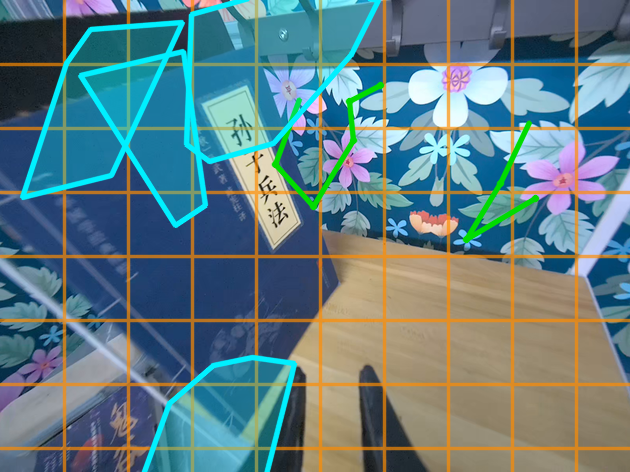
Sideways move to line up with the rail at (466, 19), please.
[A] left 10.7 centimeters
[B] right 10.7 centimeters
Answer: [B] right 10.7 centimeters
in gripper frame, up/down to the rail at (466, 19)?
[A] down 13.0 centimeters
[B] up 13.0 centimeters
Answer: [B] up 13.0 centimeters
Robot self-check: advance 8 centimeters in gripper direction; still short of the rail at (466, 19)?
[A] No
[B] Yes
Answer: [B] Yes
